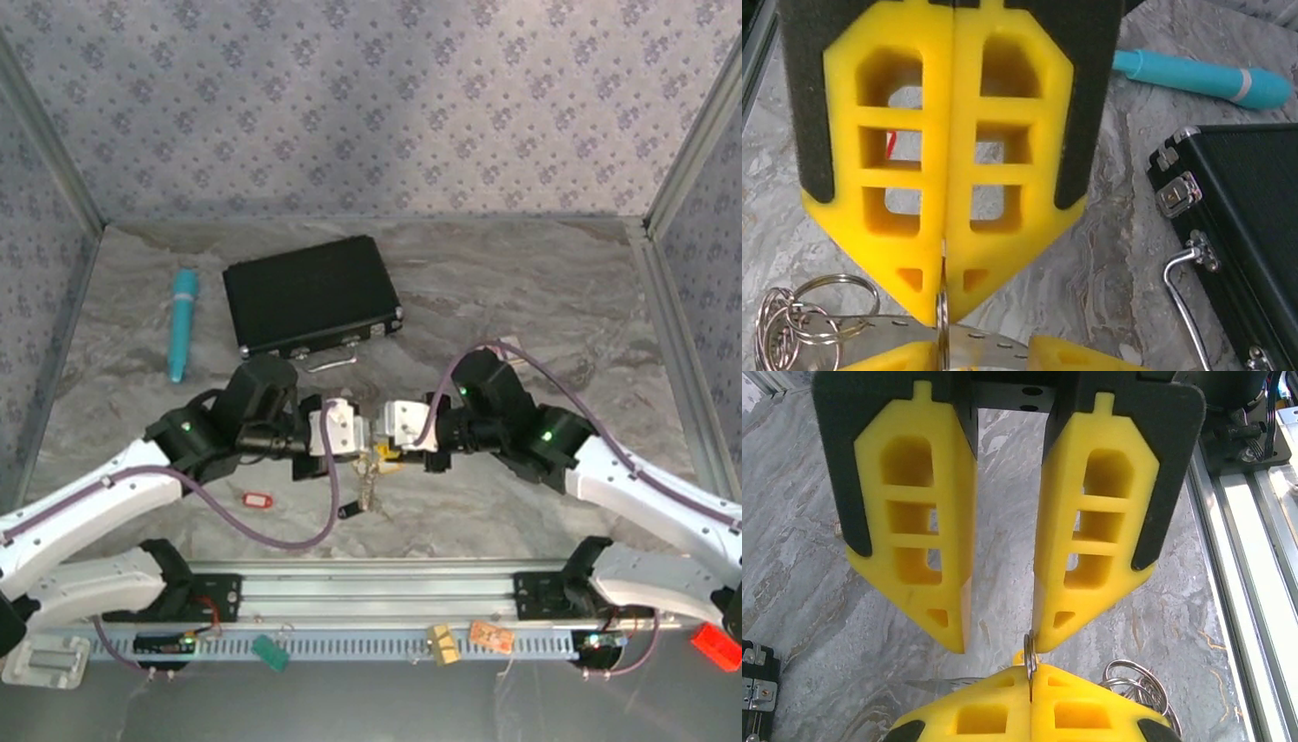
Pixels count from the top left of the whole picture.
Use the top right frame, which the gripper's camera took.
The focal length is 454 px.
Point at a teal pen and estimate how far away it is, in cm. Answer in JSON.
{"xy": [1199, 77], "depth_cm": 49.4}
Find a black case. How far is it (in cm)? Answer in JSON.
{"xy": [1291, 237], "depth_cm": 34.8}
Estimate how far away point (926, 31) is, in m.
0.07
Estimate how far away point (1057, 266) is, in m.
0.34
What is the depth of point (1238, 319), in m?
0.34
